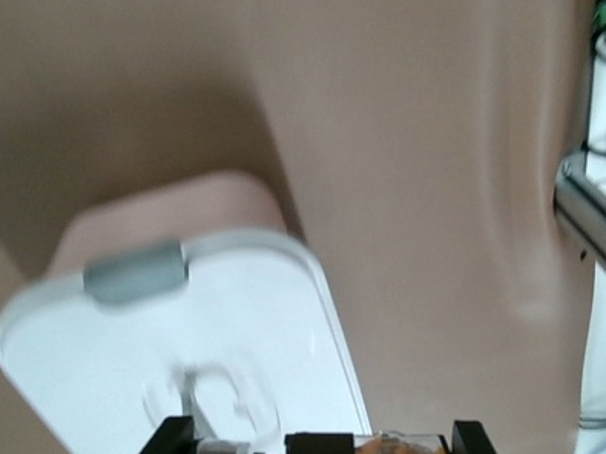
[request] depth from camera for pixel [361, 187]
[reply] Roughly 57.6 centimeters
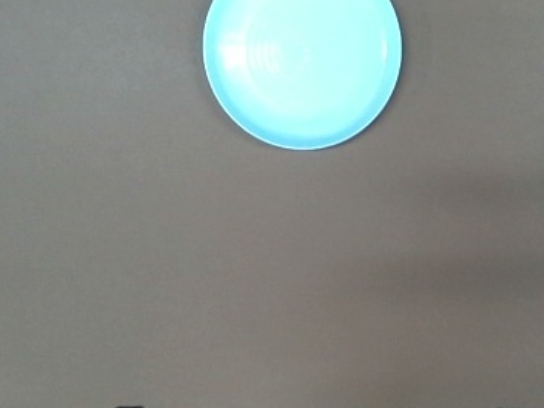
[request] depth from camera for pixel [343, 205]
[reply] Roughly 59.5 centimeters
